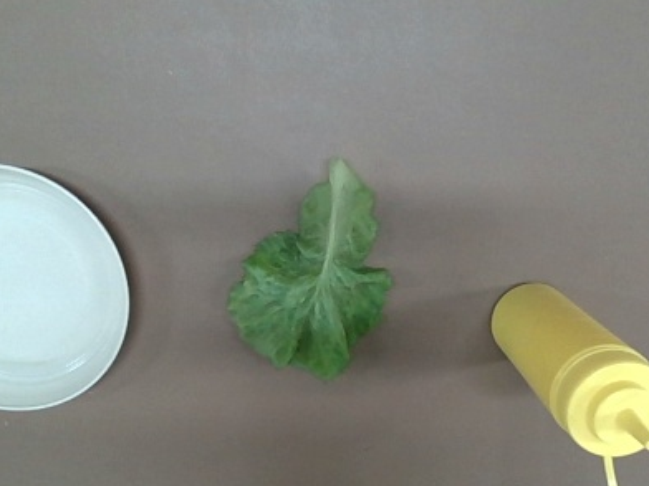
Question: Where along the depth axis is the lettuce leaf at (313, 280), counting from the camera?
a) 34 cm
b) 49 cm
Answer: b

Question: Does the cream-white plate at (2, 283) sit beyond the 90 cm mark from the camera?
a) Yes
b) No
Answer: b

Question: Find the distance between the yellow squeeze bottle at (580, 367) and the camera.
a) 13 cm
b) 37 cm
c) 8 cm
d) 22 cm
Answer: b

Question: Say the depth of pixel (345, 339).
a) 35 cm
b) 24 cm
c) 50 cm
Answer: c

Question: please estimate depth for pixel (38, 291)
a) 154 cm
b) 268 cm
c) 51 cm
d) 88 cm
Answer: c

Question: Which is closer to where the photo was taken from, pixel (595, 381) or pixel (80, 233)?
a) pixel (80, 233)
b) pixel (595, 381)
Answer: b

